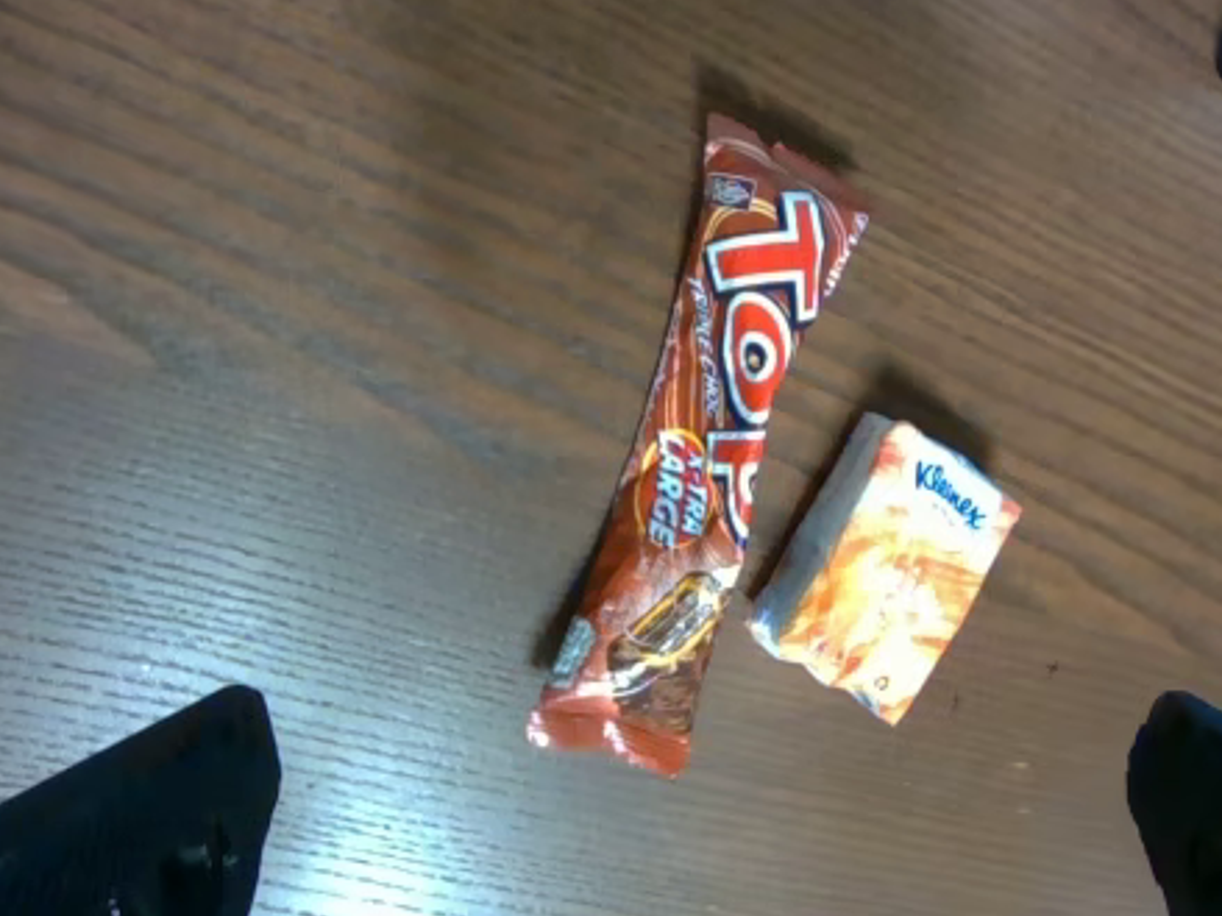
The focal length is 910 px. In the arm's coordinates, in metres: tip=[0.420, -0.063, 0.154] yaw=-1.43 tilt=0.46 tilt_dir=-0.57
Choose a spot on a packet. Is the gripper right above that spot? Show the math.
Packet: pixel (780, 224)
Where the gripper would land: (510, 486)
Offset right in the image ≈ 0.063 m
Offset up in the image ≈ 0.069 m
Image right, in the arm's axes = (cos(yaw), sin(yaw)) = (cos(-1.43), sin(-1.43)) = (0.140, -0.990)
Image up, in the arm's axes = (-sin(yaw), cos(yaw)) = (0.990, 0.140)
Move = offset right · image right + offset up · image up = 0.063 · (0.140, -0.990) + 0.069 · (0.990, 0.140) = (0.077, -0.053) m
Target = tip + move = (0.420, -0.063) + (0.077, -0.053) = (0.497, -0.116) m
Distance to move = √(0.077² + (-0.053)²) = 0.093 m
Lined up (within 0.02 m)? 0.093 ≥ 0.02, so no
